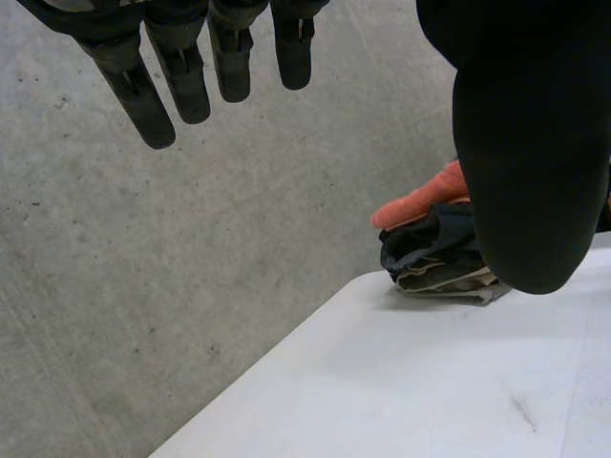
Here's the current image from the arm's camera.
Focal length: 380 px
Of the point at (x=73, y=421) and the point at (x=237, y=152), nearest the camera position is the point at (x=73, y=421).
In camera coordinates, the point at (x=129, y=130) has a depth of 67.5 centimetres.
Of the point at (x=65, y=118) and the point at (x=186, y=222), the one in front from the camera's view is the point at (x=65, y=118).
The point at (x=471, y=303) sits 57.4 centimetres from the camera.
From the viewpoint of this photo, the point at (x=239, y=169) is 82.0 centimetres away.
